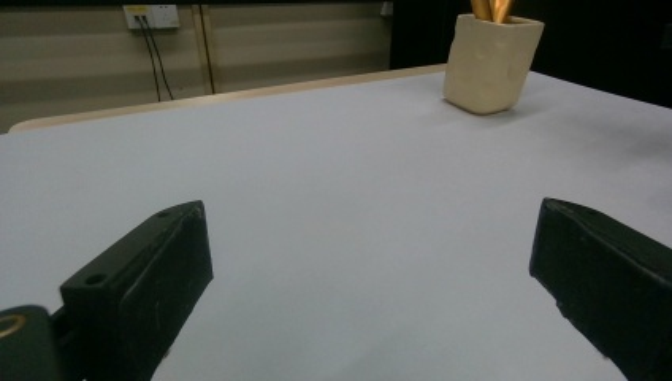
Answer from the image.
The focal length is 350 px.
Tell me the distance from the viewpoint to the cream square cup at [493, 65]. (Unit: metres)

0.404 m.

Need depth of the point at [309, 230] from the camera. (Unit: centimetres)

24.6 cm.

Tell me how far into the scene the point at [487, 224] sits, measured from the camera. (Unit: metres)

0.261 m.

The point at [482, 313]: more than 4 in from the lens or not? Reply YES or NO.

YES.

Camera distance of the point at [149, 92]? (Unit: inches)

53.0 in.

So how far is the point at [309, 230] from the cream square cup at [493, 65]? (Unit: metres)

0.313 m.

